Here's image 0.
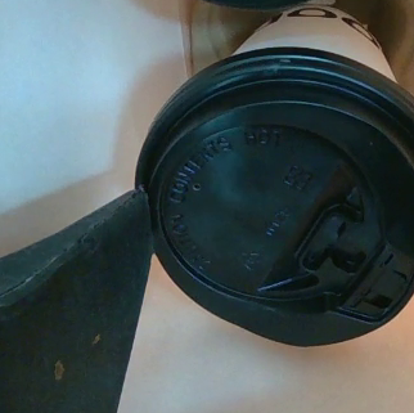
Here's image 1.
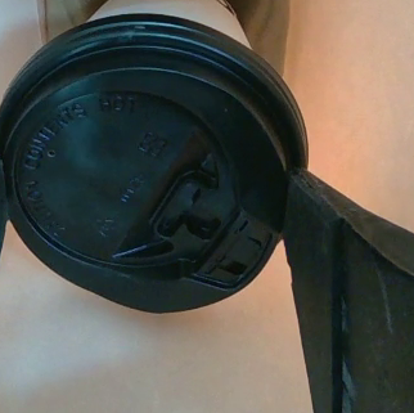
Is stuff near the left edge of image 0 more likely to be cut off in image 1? Yes.
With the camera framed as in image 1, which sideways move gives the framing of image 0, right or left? Left.
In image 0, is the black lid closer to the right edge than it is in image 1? Yes.
